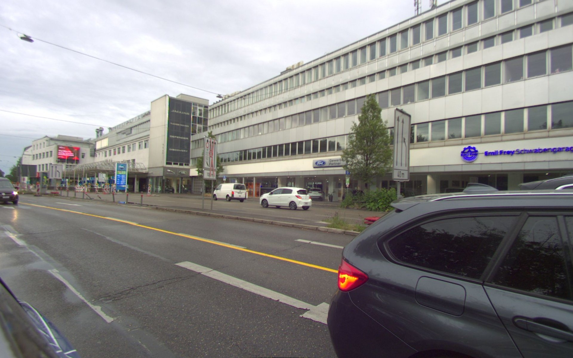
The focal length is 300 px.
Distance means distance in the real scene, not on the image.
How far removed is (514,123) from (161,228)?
26402 mm

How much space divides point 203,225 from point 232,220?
1.58m

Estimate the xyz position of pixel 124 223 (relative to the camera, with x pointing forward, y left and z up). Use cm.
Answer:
(1128, 598, -165)

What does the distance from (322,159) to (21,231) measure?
27631 mm

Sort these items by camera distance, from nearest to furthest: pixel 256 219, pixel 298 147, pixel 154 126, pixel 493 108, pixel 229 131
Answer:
1. pixel 256 219
2. pixel 493 108
3. pixel 298 147
4. pixel 229 131
5. pixel 154 126

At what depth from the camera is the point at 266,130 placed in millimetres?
41950

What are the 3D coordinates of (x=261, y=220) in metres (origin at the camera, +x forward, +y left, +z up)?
(11.41, 0.78, -1.57)

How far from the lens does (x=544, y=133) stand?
744 inches

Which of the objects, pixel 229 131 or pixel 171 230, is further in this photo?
pixel 229 131

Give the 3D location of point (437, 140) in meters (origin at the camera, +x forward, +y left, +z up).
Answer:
(27.58, -14.38, 3.40)

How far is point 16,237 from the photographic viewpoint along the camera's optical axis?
820 cm

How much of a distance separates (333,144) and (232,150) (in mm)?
18533

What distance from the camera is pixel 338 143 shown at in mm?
34719

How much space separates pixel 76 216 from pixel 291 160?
26414 mm

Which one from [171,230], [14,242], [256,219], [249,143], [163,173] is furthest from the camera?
[163,173]

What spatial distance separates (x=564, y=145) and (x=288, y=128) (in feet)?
89.6

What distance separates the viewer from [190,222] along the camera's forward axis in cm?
1131

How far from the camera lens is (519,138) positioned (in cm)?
1987

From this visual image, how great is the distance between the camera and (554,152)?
18497 millimetres

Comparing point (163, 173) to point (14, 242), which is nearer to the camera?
point (14, 242)

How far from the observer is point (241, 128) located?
46.8 meters

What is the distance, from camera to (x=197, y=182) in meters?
60.3

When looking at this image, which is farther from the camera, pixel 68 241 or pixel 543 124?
pixel 543 124
